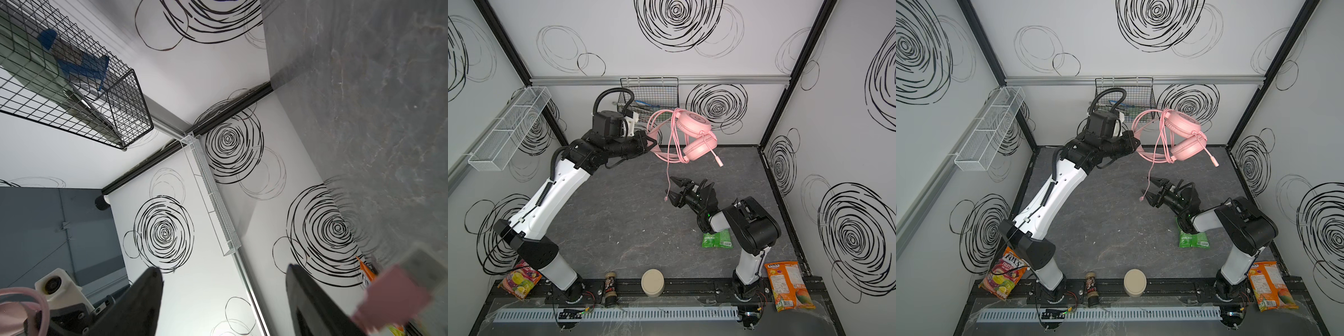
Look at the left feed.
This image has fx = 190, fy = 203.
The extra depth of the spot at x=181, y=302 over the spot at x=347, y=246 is 0.16 metres.
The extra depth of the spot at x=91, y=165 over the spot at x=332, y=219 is 0.11 metres.
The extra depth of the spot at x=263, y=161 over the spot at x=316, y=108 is 0.38 metres.
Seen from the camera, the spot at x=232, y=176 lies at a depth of 0.78 metres.
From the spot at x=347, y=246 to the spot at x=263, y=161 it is 0.39 metres.
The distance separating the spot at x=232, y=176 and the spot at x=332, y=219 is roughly 0.39 metres.
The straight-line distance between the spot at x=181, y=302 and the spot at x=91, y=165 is 0.65 metres.
